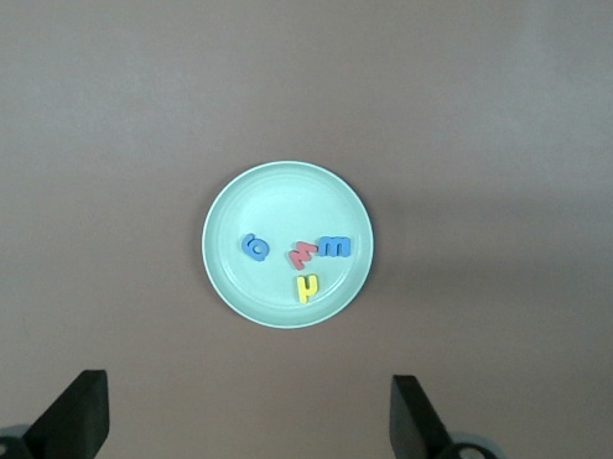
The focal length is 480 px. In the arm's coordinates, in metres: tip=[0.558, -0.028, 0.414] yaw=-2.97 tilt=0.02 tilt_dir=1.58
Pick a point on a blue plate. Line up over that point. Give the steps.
Blue plate: pixel (286, 230)
Going straight down, the gripper lands at: (274, 230)
Offset right in the image ≈ 0.015 m
Offset up in the image ≈ -0.002 m
Image right, in the arm's axes = (cos(yaw), sin(yaw)) = (cos(-2.97), sin(-2.97)) = (-0.985, -0.171)
Image up, in the arm's axes = (-sin(yaw), cos(yaw)) = (0.171, -0.985)
Move = offset right × image right + offset up × image up = 0.015 × (-0.985, -0.171) + (-0.002) × (0.171, -0.985) = (-0.015, -0.001) m
New position = tip + move = (0.558, -0.028) + (-0.015, -0.001) = (0.543, -0.029) m
Distance to move = √((-0.015)² + (-0.001)²) = 0.015 m
Lined up before the move (within 0.02 m)? 0.015 < 0.02, so yes
